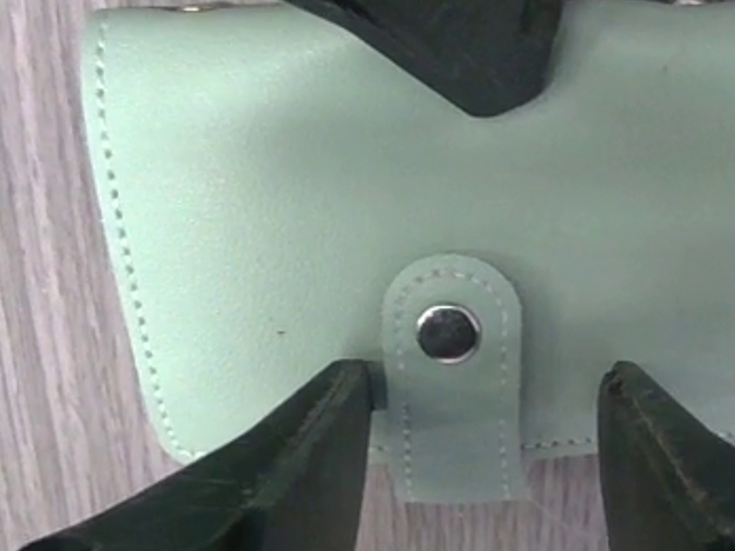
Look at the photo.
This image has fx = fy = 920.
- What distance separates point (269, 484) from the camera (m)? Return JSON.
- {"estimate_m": 0.094}
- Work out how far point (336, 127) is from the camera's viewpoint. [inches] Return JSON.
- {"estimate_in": 5.3}
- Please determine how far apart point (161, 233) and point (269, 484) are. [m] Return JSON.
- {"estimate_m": 0.062}
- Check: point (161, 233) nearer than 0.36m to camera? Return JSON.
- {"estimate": true}
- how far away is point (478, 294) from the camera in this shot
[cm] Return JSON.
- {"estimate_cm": 13.8}
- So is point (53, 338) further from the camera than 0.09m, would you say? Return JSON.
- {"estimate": true}
